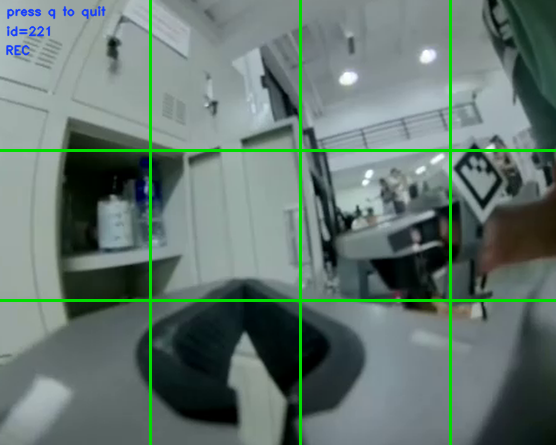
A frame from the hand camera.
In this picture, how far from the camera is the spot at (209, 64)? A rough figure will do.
about 44 cm
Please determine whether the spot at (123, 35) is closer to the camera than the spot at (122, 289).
yes
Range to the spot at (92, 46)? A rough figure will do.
about 14 cm
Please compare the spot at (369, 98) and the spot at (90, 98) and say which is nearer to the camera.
the spot at (90, 98)
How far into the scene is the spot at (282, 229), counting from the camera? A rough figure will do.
about 33 cm
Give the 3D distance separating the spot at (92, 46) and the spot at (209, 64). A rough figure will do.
about 38 cm
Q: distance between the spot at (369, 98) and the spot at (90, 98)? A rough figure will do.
about 724 cm
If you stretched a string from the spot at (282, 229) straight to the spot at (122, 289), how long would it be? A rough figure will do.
about 55 cm
